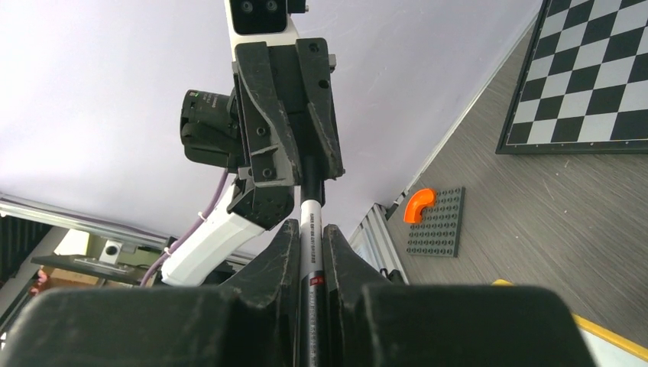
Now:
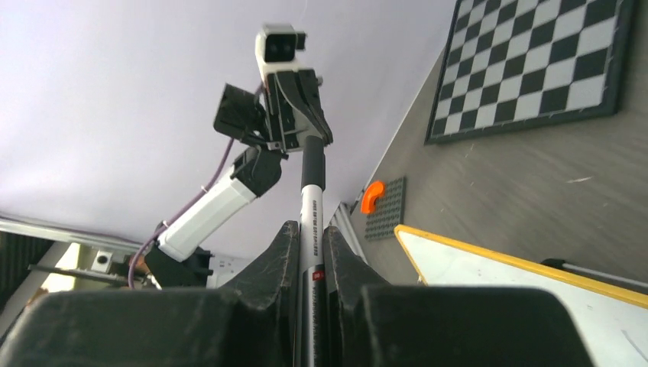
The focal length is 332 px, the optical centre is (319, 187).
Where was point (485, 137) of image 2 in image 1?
[590, 155]
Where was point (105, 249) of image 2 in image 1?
[114, 239]
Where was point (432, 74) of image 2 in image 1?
[508, 65]
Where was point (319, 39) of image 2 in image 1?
[374, 15]
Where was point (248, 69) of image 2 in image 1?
hidden
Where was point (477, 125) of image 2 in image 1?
[581, 139]
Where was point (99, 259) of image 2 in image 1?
[108, 250]
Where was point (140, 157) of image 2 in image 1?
[157, 142]
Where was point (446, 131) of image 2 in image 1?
[530, 140]
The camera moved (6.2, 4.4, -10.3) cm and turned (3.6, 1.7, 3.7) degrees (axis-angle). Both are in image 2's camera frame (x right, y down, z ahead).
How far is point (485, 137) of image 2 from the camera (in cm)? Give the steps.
Match in image 1: (590, 155)
Lens distortion: small
With the camera's turn undone = (590, 155) rotated by (-3.6, -1.7, -3.7) degrees = (571, 160)
Parallax in x = 571 - 485 = 86 px
Pixels from centre = 571 - 319 = 252 px
Depth = (focal length * move right - pixels from centre * move ahead) / parallax = (332 * 6.2 - 252 * (-10.3)) / 86 = (2058.4 - (-2595.6)) / 86 = 4654 / 86 = 54.1 cm
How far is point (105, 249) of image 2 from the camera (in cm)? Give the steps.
Match in image 1: (114, 239)
Lens distortion: small
With the camera's turn undone = (114, 239) rotated by (-3.6, -1.7, -3.7) degrees = (102, 276)
Parallax in y = 276 - 249 = 27 px
Pixels from centre = 276 - 187 = 89 px
Depth = (focal length * move down - pixels from centre * move ahead) / parallax = (332 * 4.4 - 89 * (-10.3)) / 27 = (1460.8 - (-916.7)) / 27 = 2377.5 / 27 = 88.1 cm
